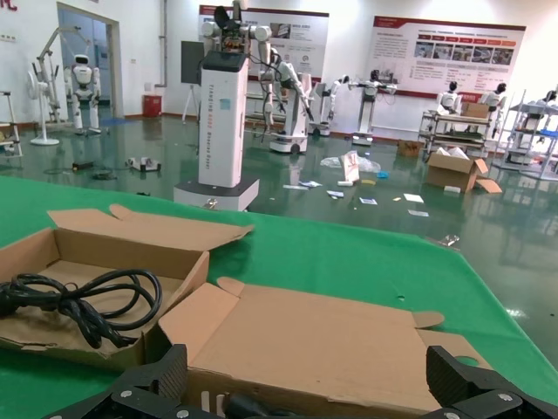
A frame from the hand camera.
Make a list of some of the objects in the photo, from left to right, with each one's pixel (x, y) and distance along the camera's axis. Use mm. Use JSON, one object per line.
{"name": "white standing fan", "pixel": [36, 89], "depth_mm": 4841}
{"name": "coiled black power cable", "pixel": [44, 292], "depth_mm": 372}
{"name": "open brown cardboard box", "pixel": [85, 244], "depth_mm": 509}
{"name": "white humanoid robot", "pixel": [88, 79], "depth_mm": 5214}
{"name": "red box", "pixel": [152, 104], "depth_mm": 6675}
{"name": "white humanoid robot", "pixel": [220, 181], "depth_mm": 2647}
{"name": "white humanoid robot", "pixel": [292, 139], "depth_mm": 5669}
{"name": "red and white poster", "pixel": [300, 37], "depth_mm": 6505}
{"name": "open brown cardboard box", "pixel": [301, 353], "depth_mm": 340}
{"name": "white humanoid robot", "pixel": [322, 127], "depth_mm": 6836}
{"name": "white humanoid robot", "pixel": [364, 136], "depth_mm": 6725}
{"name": "clear plastic bag", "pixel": [365, 165], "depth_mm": 5164}
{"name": "red and white poster", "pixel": [423, 57], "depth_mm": 6205}
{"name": "white humanoid robot", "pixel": [448, 102], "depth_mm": 5805}
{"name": "open brown cardboard box", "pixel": [463, 174], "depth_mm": 4459}
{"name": "white humanoid robot", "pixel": [496, 100], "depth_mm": 5486}
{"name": "metal shelf rack", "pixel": [540, 172], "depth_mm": 5303}

